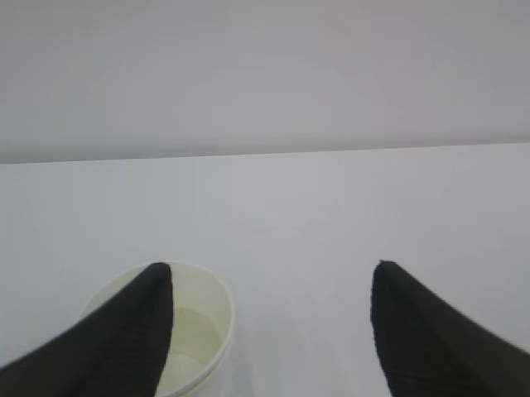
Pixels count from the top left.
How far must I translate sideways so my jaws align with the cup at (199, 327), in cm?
3.8 left
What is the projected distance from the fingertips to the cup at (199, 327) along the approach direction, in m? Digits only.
0.076
